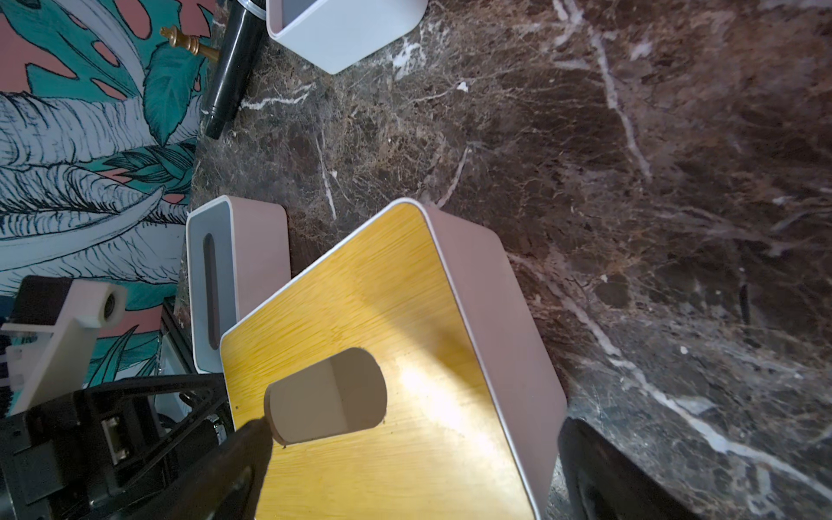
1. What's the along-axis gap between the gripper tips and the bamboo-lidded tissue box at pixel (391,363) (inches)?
1.4 in
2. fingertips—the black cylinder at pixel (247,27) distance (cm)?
42.0 cm
